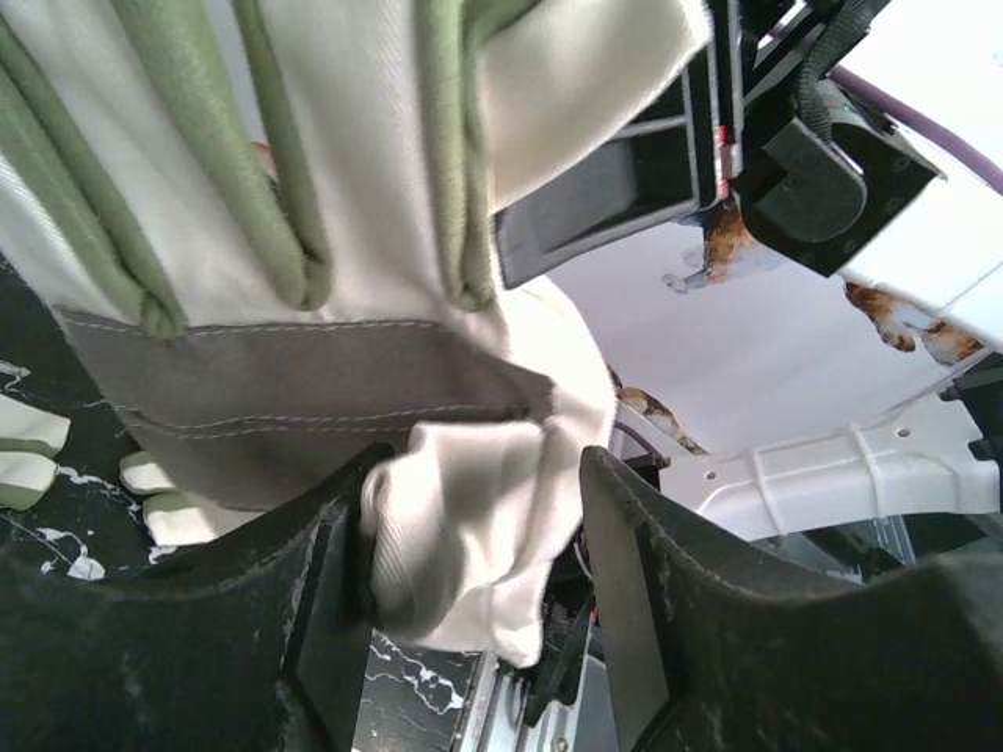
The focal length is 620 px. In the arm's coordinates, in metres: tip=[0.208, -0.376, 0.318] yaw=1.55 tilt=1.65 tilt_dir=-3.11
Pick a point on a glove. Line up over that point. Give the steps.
Glove: at (33, 434)
Where the gripper would land: (486, 458)
Error right in the picture ≈ -0.145 m
Error up in the picture ≈ 0.142 m
Picture right, in the arm's axes = (cos(yaw), sin(yaw)) = (cos(1.55), sin(1.55)) = (0.021, 1.000)
Picture up, in the arm's axes = (-sin(yaw), cos(yaw)) = (-1.000, 0.021)
Move = error right × picture right + error up × picture up = -0.145 × (0.021, 1.000) + 0.142 × (-1.000, 0.021) = (-0.145, -0.142) m
Goal = tip + move = (0.208, -0.376) + (-0.145, -0.142) = (0.063, -0.518) m
Distance to move = √((-0.145)² + (-0.142)²) = 0.203 m
Lined up before the move (within 0.02 m)? 0.203 ≥ 0.02, so no
